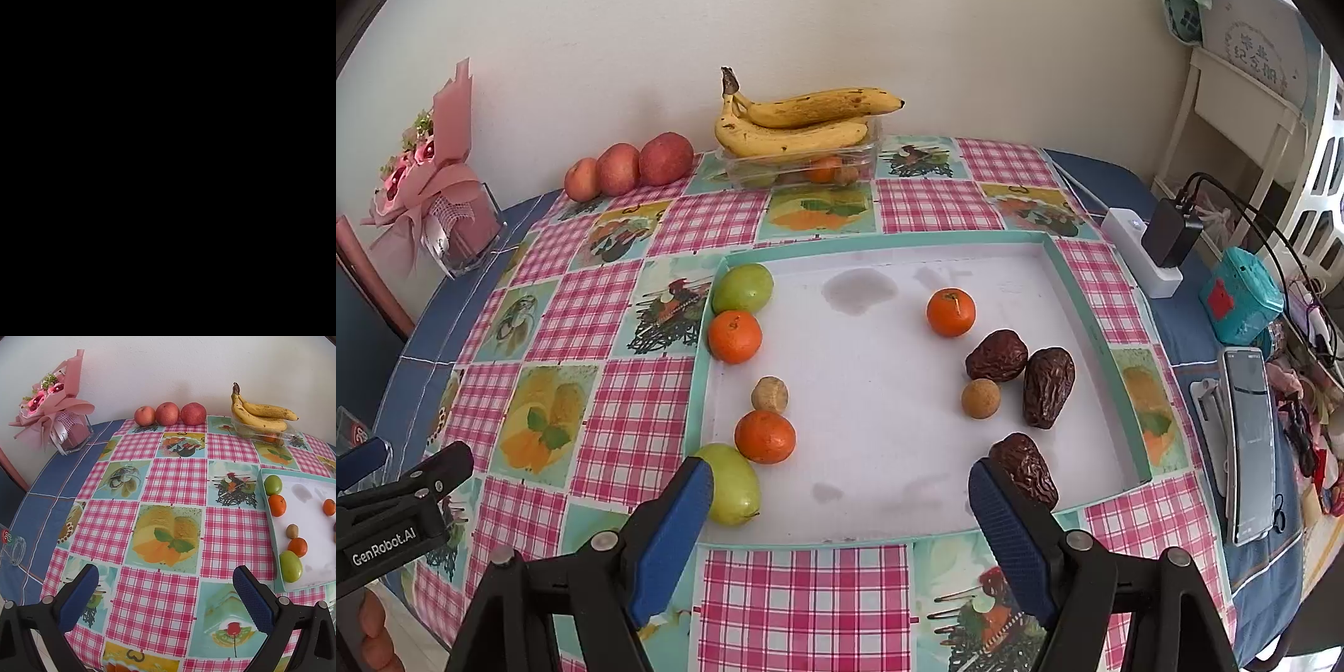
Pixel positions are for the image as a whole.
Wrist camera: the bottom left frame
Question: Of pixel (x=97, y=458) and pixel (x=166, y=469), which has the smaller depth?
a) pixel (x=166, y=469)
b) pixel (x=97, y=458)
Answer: a)

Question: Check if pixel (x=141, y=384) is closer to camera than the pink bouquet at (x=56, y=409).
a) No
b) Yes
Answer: a)

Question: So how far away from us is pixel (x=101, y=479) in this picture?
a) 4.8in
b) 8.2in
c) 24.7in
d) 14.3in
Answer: d)

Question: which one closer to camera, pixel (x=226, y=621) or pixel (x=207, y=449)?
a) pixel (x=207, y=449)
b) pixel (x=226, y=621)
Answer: b)

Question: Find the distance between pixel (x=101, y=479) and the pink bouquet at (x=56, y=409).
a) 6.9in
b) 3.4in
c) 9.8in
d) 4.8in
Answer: c)

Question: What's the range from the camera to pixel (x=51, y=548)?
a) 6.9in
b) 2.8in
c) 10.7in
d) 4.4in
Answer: c)

